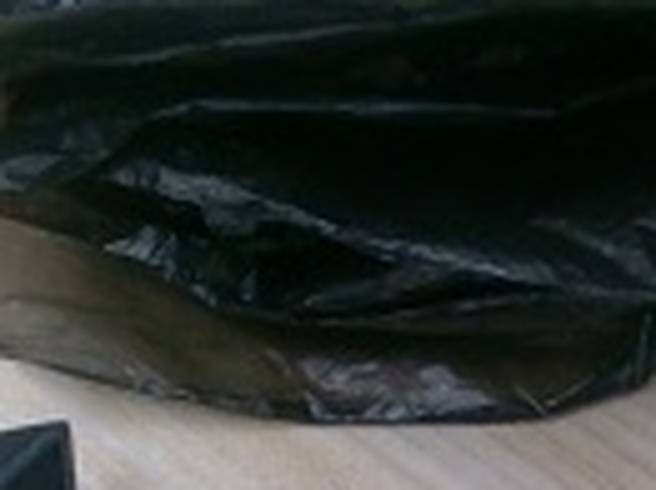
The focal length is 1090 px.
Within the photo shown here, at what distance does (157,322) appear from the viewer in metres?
0.111

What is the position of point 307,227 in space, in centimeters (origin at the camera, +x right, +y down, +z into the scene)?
(-0.1, -0.1, 9.6)

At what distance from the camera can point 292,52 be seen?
9.0 cm

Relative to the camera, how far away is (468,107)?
0.092 m

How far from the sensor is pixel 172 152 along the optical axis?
0.097m

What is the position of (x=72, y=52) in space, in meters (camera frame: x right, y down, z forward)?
(-0.019, -0.015, 0.091)

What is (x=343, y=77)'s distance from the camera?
92 millimetres

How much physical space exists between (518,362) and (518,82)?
30 mm

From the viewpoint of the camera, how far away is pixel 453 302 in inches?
4.04

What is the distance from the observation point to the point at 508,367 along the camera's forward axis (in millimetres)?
106

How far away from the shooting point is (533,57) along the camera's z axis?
89 mm

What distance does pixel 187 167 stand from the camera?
9.7 centimetres

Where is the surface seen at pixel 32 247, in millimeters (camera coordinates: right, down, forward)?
(-27, 1, 107)

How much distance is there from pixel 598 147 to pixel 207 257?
0.037 meters

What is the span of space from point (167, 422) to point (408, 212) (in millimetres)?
35
